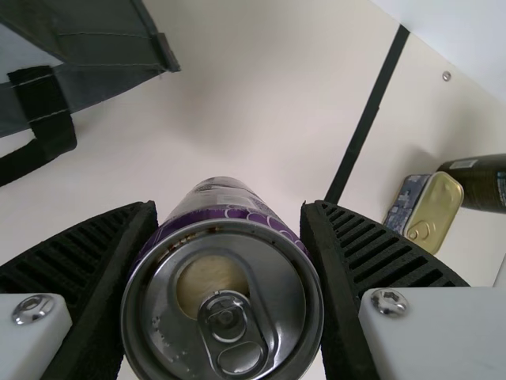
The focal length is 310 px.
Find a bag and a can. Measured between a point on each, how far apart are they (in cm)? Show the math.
Bag: at (73, 55), depth: about 17.3 cm
Can: at (258, 332), depth: about 8.1 cm
Difference across the image: about 15.3 cm
Depth difference = 17.3 - 8.1 = 9.2 cm
Total distance = sqrt(difference across the image^2 + depth difference^2) = sqrt(15.3^2 + 9.2^2) = 17.9 cm
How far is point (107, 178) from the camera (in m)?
0.32
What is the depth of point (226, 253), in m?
0.09
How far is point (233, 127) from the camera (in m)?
0.35
